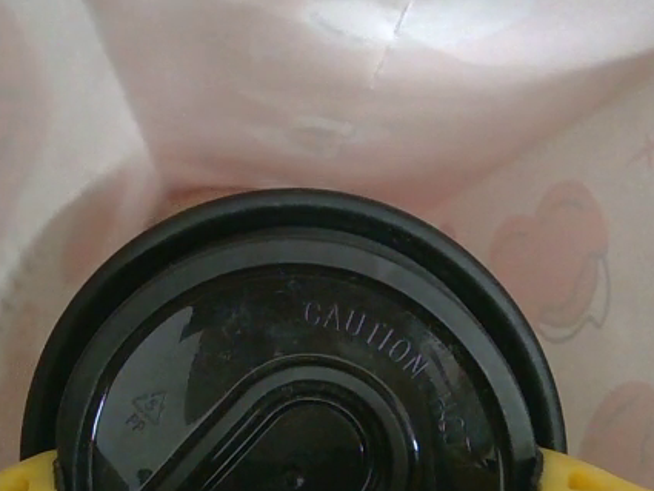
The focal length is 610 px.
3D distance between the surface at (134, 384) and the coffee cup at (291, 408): 2.2 centimetres
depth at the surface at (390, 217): 9.3 centimetres
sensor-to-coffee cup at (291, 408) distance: 8.1 centimetres
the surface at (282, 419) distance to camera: 8.1 centimetres
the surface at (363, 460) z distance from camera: 8.1 centimetres
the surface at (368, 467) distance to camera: 8.1 centimetres
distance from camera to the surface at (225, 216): 9.1 centimetres
